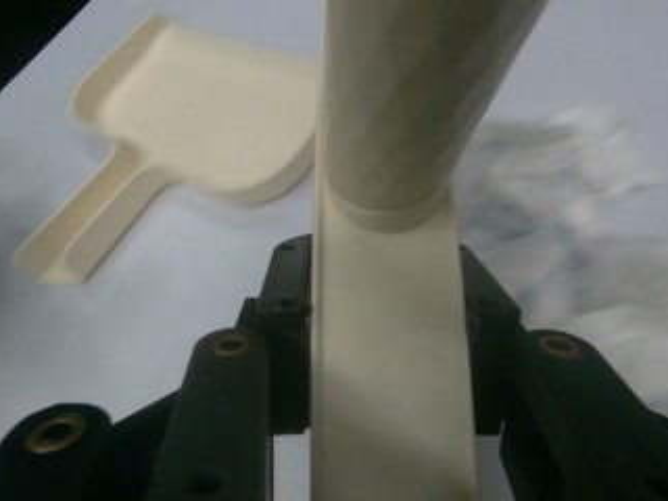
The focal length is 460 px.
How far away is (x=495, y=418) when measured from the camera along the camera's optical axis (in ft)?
0.263

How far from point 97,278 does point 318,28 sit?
7.69 inches

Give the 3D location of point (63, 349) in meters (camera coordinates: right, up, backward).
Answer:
(-0.130, -0.048, -0.214)

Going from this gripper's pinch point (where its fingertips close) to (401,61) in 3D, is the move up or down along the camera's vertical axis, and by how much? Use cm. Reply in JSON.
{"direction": "up", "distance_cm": 2.8}

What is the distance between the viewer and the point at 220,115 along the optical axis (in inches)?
10.29

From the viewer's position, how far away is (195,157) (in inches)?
9.89

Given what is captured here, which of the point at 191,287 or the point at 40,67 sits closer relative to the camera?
the point at 191,287

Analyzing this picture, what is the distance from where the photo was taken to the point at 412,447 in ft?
0.235

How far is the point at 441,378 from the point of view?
0.076 m

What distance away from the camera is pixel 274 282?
3.49 inches

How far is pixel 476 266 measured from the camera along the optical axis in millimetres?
94

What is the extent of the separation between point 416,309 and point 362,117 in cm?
3.6

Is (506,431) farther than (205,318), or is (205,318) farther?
(205,318)

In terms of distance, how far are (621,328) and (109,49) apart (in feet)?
1.186

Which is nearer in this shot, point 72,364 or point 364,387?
point 364,387

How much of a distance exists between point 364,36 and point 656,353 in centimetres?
14.6

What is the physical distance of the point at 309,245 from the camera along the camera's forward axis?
0.108m

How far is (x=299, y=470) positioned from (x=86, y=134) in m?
0.248

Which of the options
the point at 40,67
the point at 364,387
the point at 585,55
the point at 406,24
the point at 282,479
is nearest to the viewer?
the point at 406,24

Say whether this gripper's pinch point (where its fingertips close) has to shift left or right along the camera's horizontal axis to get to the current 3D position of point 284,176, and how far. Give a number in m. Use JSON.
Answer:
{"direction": "left", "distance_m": 0.029}

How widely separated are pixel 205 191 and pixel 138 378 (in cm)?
9.7

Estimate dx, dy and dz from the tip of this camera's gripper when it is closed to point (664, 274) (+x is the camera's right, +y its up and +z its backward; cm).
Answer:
(9.9, -0.1, -3.3)

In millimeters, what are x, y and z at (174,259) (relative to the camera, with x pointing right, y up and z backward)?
(-79, -5, -223)

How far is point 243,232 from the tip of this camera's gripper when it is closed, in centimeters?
12.0

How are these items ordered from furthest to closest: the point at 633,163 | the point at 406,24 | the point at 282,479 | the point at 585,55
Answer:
the point at 585,55, the point at 633,163, the point at 282,479, the point at 406,24

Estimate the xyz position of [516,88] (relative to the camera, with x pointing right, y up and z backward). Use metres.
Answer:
(0.089, 0.079, -0.223)

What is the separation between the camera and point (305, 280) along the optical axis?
90mm
